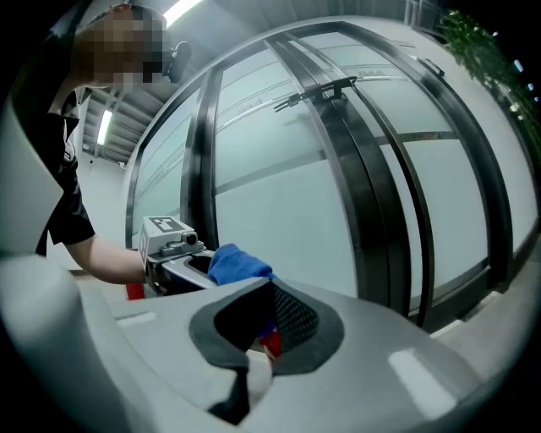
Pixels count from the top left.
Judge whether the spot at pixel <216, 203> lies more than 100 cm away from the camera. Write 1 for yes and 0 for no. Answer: 0
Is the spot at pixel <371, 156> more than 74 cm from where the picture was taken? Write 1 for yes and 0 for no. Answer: 0
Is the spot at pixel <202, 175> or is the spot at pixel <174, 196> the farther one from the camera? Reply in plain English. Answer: The spot at pixel <174, 196> is further.
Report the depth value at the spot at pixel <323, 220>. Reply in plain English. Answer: Looks like 43.9 cm.
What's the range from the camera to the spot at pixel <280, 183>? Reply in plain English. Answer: It's roughly 51.9 cm from the lens.
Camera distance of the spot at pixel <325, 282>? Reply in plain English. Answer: Around 41.1 cm.
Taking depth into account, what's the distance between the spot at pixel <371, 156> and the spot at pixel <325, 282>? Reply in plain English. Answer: About 50.5 cm apart.
